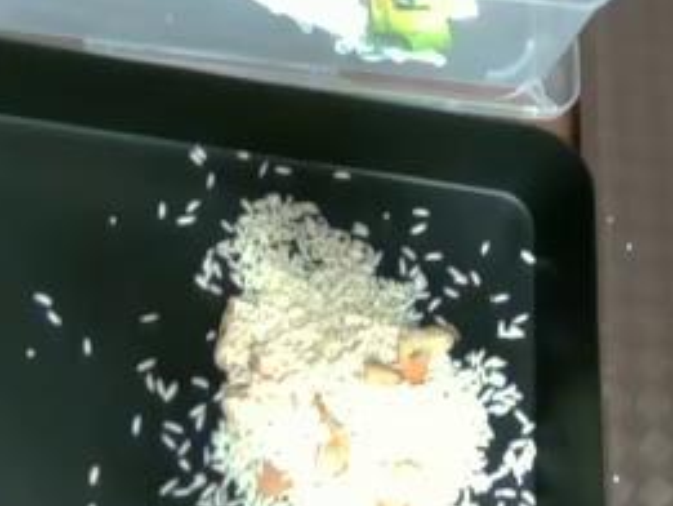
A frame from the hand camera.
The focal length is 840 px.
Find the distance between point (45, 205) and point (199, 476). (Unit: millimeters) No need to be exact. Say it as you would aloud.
one hundred eighteen millimetres
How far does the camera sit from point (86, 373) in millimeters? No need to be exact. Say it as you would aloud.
three hundred three millimetres
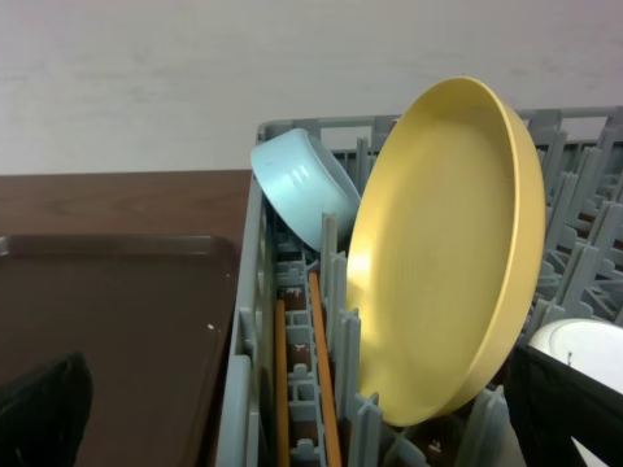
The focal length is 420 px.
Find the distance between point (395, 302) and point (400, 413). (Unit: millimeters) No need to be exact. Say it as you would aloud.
eighty-three millimetres
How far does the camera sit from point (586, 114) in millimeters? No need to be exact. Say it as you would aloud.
five hundred ten millimetres
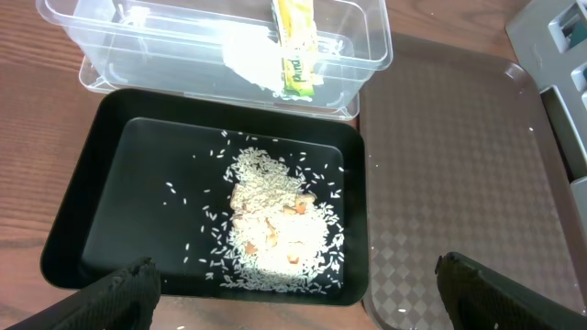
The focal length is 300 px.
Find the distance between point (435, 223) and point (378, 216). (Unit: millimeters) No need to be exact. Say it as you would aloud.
seventy-two millimetres
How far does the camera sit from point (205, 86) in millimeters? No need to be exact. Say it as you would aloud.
three hundred thirty-four millimetres
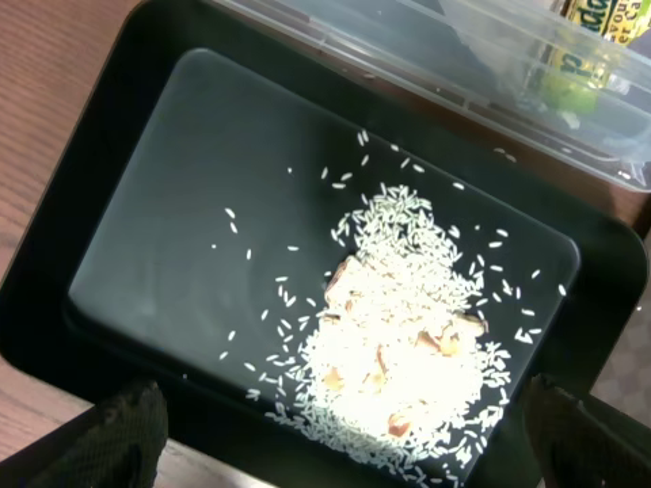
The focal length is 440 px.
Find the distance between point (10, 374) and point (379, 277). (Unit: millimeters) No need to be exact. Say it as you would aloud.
two hundred eight millimetres
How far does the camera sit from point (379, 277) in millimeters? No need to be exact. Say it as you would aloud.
two hundred thirty-seven millimetres
